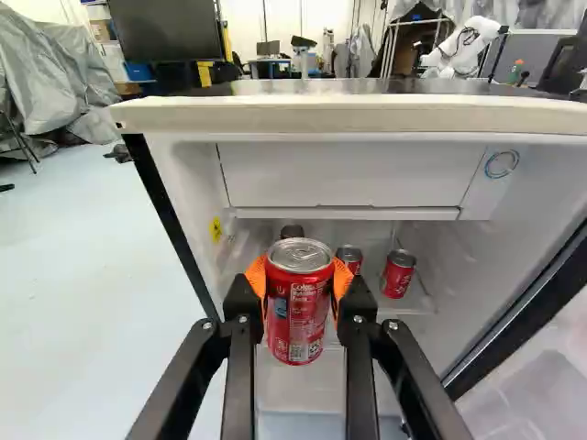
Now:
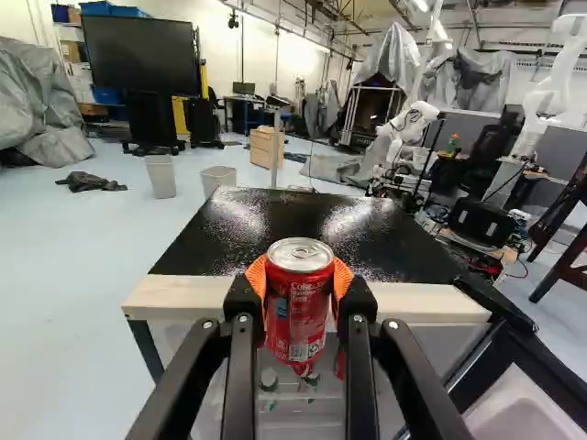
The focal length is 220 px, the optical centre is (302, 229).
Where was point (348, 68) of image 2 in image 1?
[383, 7]
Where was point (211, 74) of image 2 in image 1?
[234, 39]
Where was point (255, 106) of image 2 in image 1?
[281, 67]
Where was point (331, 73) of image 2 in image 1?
[363, 17]
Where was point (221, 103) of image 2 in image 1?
[246, 68]
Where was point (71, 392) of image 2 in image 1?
[127, 323]
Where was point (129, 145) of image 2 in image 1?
hidden
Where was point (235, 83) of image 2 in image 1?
[259, 44]
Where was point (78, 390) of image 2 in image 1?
[133, 321]
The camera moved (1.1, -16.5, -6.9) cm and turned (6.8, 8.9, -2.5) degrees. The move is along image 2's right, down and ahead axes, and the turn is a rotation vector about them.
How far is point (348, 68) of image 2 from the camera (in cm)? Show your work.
Match in image 1: (383, 7)
Lens distortion: too large to triangulate
Depth ≈ 747.1 cm
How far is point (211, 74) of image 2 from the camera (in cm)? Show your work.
Match in image 1: (234, 39)
Lens distortion: small
Corrected for the turn = (234, 39) rotated by (-6.8, -8.9, 2.5) degrees = (210, 68)
Parallax in y = 68 - 74 = -6 px, too small to triangulate
Depth ≈ 587.4 cm
